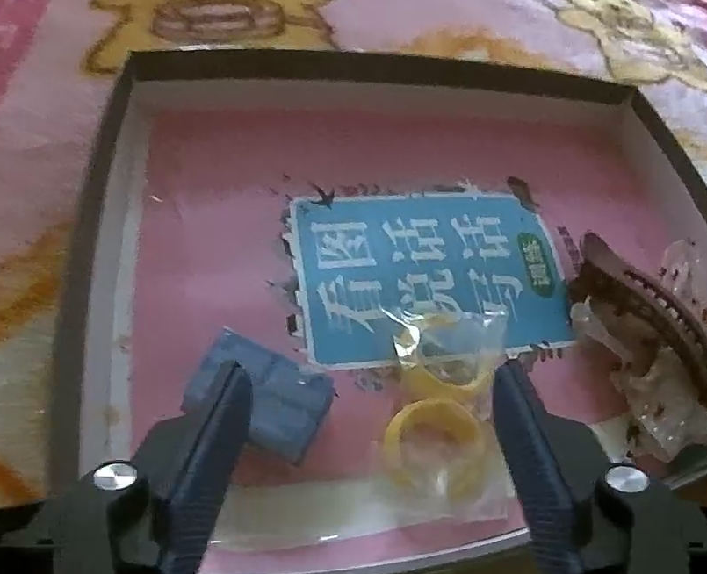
**Let me know the depth of point (6,154).**
The range from the camera to point (6,154) is 22.8 centimeters.

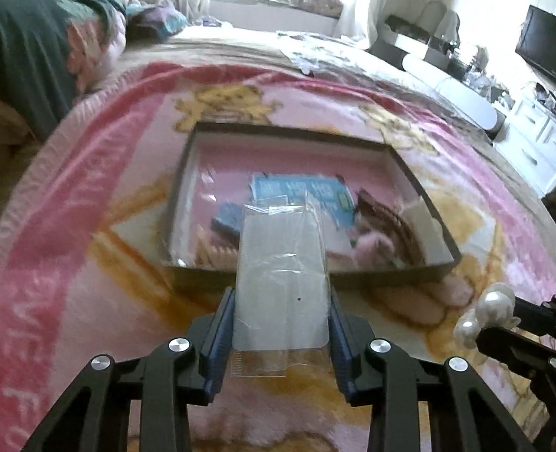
**Let me know the depth of point (340,406).**
The range from the camera to point (340,406) is 16.0 centimeters.

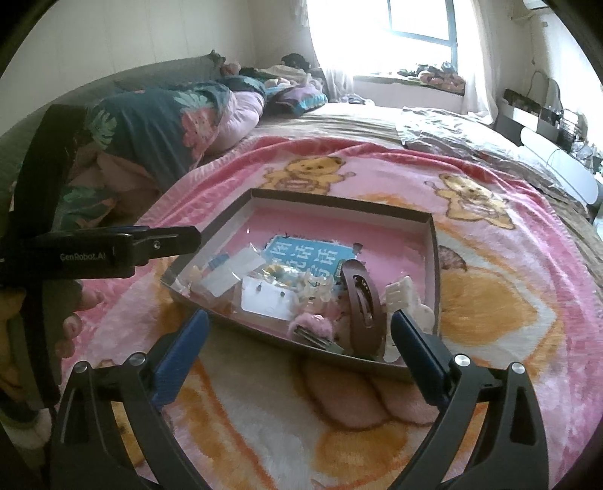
**Let me know the depth of point (464,120).**
The range from the camera to point (464,120) is 104.2 centimeters.

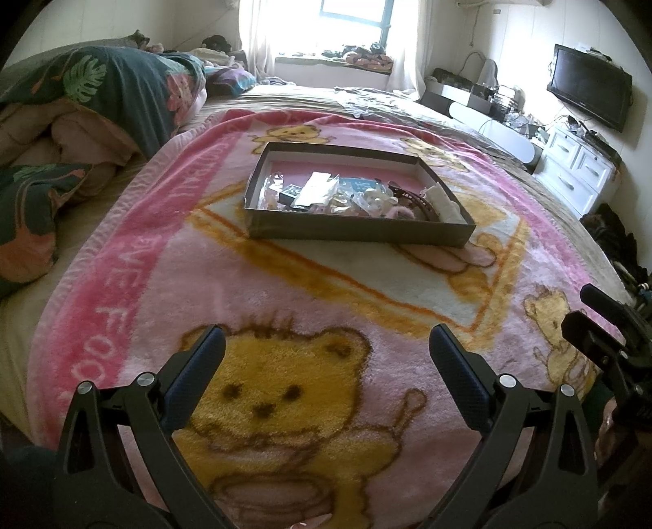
**Let me know the depth of point (351,440).**
The range from the camera to point (351,440) is 13.7 centimeters.

